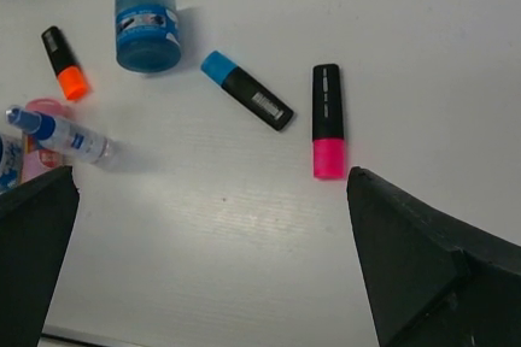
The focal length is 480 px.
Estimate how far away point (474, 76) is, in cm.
39.6
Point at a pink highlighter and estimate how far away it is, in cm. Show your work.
Position in the image: (329, 147)
Opposite edges: (324, 65), (330, 178)
Apparent size = √((330 − 324)² + (178 − 65)²) = 113 px
Real size ≈ 10.3 cm
Depth = focal length × real size / apparent size = 480 × 10.3 / 113 = 43.8 cm
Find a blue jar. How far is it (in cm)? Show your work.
Position in the image: (147, 18)
Opposite edges: (116, 29), (178, 27)
Apparent size = √((178 − 116)² + (29 − 27)²) = 62 px
Real size ≈ 5.9 cm
Depth = focal length × real size / apparent size = 480 × 5.9 / 62 = 45.7 cm
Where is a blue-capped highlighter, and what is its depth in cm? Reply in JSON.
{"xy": [224, 72], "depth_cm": 45.9}
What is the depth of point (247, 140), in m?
0.45
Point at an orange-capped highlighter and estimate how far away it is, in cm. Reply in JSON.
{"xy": [71, 81], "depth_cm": 52.1}
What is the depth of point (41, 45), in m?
0.57
